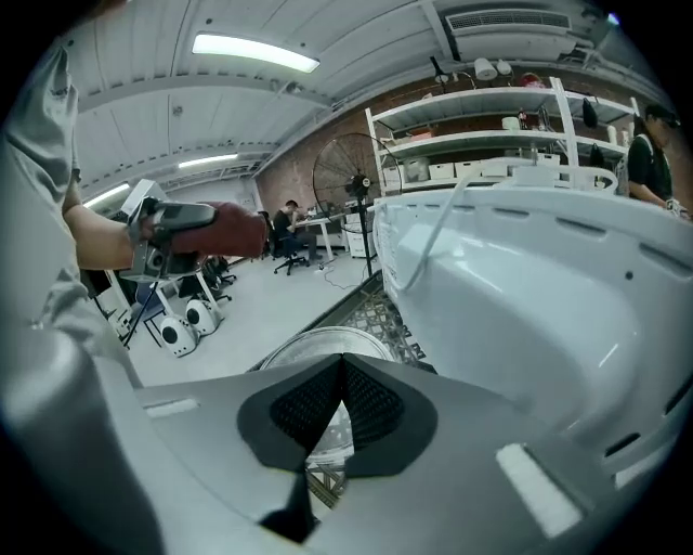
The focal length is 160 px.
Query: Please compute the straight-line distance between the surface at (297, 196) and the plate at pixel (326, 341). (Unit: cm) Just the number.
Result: 400.5
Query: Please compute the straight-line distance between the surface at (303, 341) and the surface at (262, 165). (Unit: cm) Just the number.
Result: 535.2
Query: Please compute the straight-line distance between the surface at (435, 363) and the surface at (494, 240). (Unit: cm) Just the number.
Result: 15.2
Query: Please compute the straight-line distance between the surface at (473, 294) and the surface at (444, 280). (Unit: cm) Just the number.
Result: 3.2
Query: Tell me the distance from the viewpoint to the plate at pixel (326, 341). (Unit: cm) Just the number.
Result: 32.1
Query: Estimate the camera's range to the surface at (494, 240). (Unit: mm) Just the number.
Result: 91
